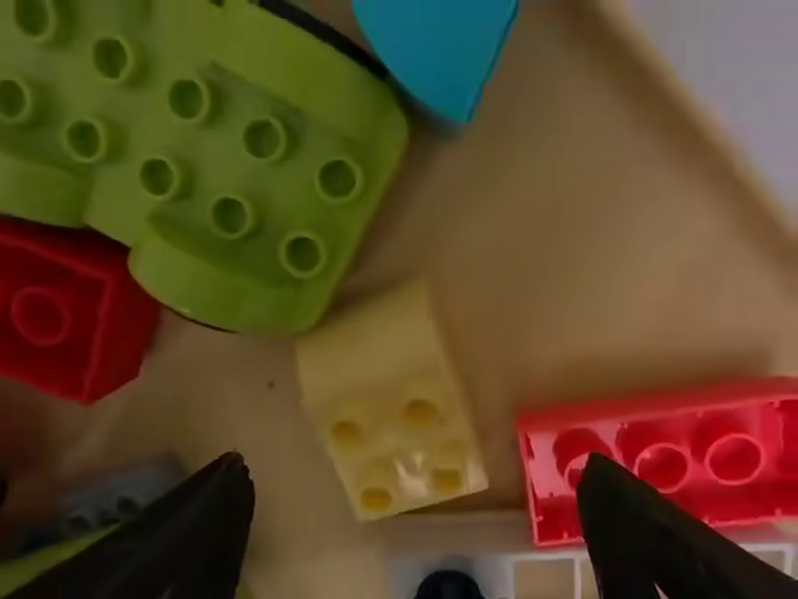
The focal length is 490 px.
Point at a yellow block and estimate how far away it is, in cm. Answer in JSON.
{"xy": [393, 406], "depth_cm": 10.9}
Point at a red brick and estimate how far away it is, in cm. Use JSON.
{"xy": [67, 311], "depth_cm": 10.3}
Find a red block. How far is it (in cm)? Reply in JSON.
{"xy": [661, 456], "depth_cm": 11.1}
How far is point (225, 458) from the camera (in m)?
0.086
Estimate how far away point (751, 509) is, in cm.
10.9
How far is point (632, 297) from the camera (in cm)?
11.7
